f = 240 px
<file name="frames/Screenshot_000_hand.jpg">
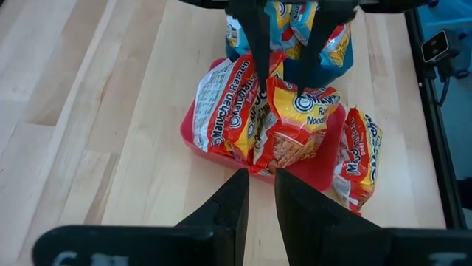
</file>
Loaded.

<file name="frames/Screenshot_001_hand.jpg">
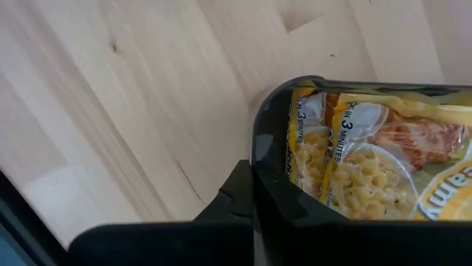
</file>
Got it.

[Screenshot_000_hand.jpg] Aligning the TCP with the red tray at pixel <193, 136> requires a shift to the left.
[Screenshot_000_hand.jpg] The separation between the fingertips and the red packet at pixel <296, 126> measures 143 mm.
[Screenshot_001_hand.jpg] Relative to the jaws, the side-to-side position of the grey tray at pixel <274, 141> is 18 mm to the right.
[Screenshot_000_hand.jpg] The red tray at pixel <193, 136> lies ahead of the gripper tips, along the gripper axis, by 150 mm.
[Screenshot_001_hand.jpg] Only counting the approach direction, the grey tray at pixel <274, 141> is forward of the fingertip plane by 64 mm.
